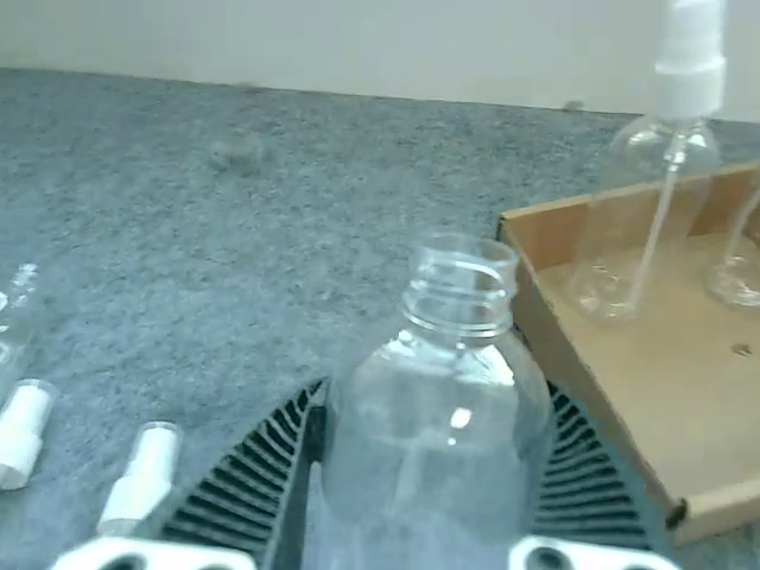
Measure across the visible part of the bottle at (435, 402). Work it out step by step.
Actual size ≈ 4.6 cm
Edge pixels: (327, 398), (550, 408)
Size in the image = √((550 − 327)² + (408 − 398)²) = 223 px
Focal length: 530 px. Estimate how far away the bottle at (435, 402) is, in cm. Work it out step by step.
Distance from the camera = focal length × actual size / size in the image = 530 × 4.6 / 223 = 10.9 cm
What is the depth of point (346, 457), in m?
0.11
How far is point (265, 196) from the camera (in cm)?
35.0
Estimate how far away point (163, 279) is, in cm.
30.0
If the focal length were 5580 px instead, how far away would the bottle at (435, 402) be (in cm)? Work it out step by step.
Distance from the camera = focal length × actual size / size in the image = 5580 × 4.6 / 223 = 115.1 cm
